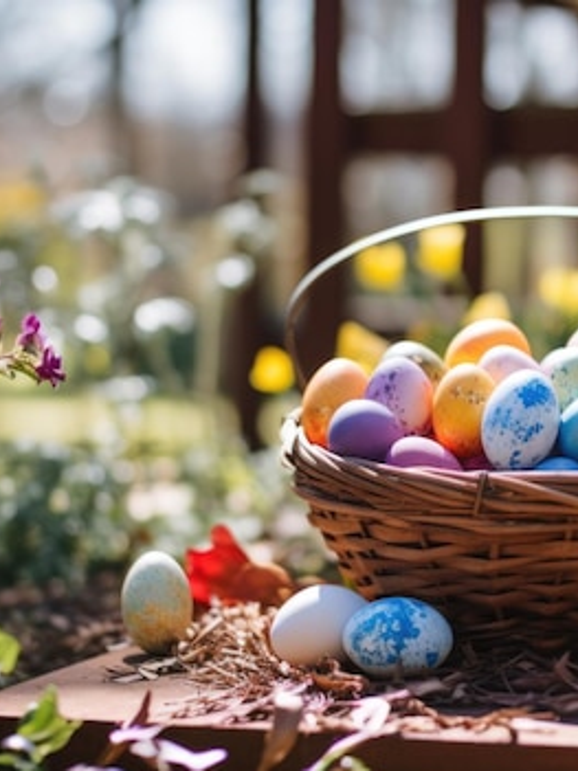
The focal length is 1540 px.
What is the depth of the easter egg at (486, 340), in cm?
289.5
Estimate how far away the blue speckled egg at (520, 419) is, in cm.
248.4
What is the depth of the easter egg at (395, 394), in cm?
264.8
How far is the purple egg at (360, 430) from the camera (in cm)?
253.5
